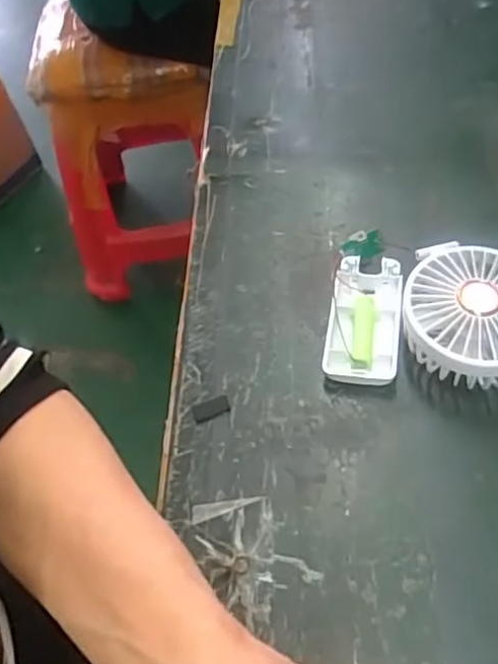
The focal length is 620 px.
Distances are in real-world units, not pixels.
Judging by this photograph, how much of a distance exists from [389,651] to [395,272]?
223mm

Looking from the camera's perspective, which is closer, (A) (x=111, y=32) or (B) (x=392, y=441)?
(B) (x=392, y=441)

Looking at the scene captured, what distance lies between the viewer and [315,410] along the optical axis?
0.385 meters

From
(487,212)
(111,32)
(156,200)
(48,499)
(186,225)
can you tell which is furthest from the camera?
(156,200)

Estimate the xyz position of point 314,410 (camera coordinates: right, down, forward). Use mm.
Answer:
(40, 47, 385)

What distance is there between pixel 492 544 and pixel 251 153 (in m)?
0.351

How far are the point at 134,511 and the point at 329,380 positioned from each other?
0.473ft

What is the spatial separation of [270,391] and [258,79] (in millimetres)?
350

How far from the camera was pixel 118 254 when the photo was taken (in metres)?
1.260

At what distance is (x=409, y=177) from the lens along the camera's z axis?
1.603 ft

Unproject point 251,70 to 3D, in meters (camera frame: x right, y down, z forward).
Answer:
(0.001, -0.261, 0.600)

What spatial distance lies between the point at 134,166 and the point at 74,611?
4.541 ft

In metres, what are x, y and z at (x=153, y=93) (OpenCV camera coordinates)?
(-0.158, -0.393, 1.006)

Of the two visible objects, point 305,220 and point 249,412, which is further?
point 305,220

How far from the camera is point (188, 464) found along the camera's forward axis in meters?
0.376

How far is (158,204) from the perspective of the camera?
1.604 meters

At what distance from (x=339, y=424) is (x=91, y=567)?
0.517 ft

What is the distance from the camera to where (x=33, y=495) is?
31.0 cm

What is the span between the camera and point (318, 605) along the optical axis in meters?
0.327

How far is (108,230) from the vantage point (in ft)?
4.043

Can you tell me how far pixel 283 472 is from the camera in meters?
0.366

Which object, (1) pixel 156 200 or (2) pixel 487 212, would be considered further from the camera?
(1) pixel 156 200

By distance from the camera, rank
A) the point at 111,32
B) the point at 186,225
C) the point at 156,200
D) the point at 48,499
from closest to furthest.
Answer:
the point at 48,499, the point at 111,32, the point at 186,225, the point at 156,200
